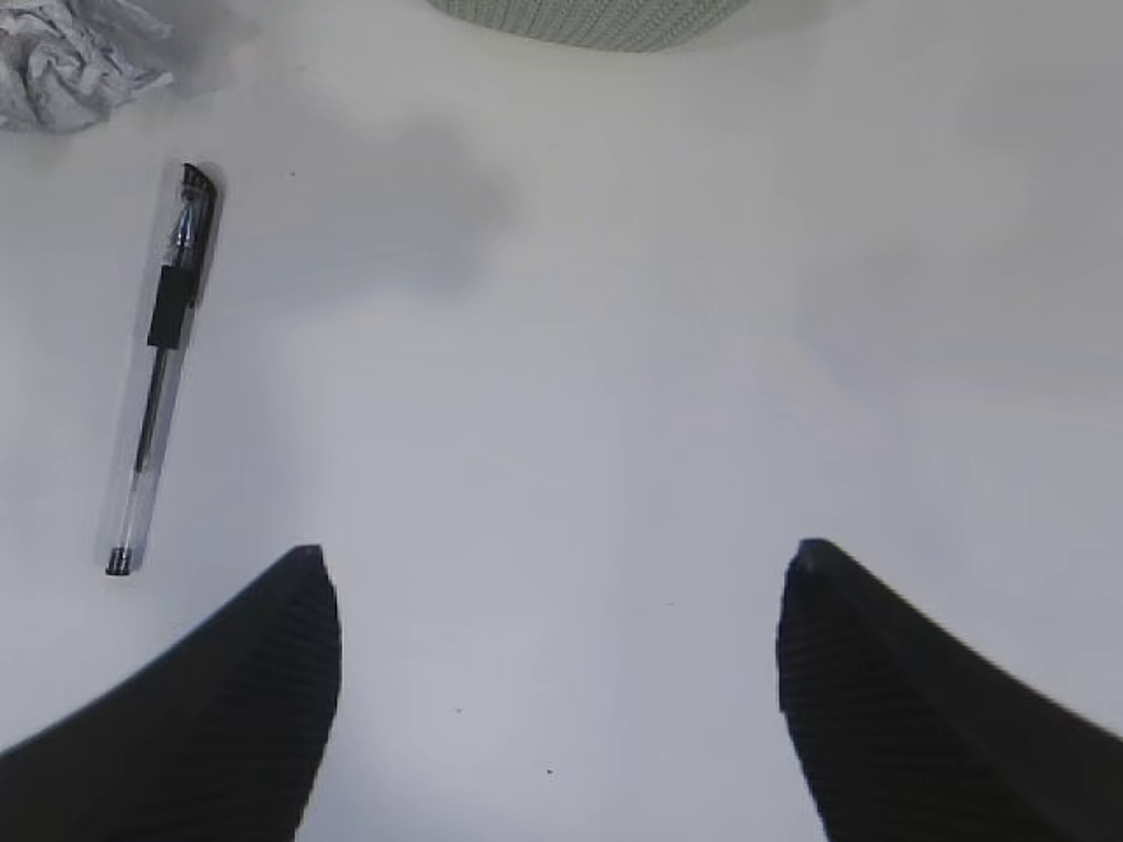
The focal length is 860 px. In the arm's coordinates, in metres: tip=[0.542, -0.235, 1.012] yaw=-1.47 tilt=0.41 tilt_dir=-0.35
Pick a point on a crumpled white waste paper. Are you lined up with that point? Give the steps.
Crumpled white waste paper: at (71, 60)
Going straight down, the gripper lands at: (442, 419)
Error right in the image ≈ -0.121 m
Error up in the image ≈ 0.123 m
Image right, in the arm's axes = (cos(yaw), sin(yaw)) = (cos(-1.47), sin(-1.47)) = (0.101, -0.995)
Image up, in the arm's axes = (-sin(yaw), cos(yaw)) = (0.995, 0.101)
Move = error right × image right + error up × image up = -0.121 × (0.101, -0.995) + 0.123 × (0.995, 0.101) = (0.110, 0.133) m
Goal = tip + move = (0.542, -0.235) + (0.110, 0.133) = (0.652, -0.102) m
Distance to move = √(0.110² + 0.133²) = 0.173 m
Lined up (within 0.02 m)? 0.173 ≥ 0.02, so no
